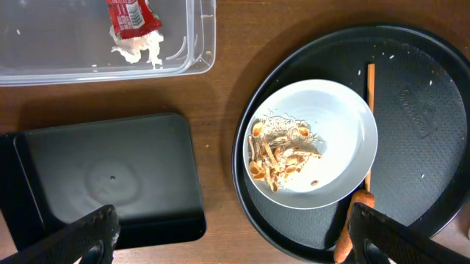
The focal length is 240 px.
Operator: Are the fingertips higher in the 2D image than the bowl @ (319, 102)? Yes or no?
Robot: No.
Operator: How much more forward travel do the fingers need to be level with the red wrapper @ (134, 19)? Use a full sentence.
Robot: In the gripper's forward direction, the gap from the tips to the red wrapper @ (134, 19) measures 22.3 cm.
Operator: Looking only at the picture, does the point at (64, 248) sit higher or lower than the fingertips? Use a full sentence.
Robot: In the picture, the point at (64, 248) appears lower than the fingertips.
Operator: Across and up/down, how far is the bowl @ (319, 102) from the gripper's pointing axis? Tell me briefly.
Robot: It's 11.4 cm to the right and 3.4 cm down.
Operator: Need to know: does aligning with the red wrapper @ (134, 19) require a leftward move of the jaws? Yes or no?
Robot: Yes
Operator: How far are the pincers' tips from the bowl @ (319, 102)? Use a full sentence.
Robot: Distance from the claw tips to the bowl @ (319, 102) is estimated at 26.8 cm.
